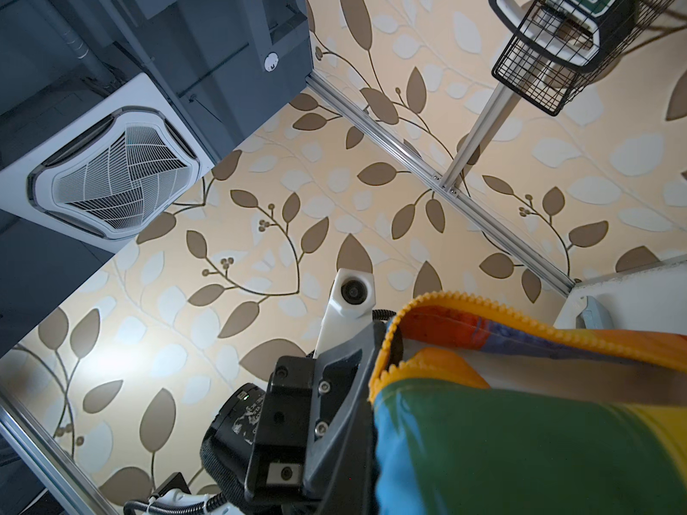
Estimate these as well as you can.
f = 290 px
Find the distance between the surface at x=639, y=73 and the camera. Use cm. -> approx. 33.7 cm
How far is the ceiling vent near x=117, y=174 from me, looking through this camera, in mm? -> approx. 1921 mm
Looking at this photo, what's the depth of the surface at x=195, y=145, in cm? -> approx. 220.5 cm
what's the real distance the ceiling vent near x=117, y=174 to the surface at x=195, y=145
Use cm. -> approx. 50.6 cm
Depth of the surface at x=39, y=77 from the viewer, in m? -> approx. 1.665 m
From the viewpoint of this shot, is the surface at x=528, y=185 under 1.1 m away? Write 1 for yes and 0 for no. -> 1
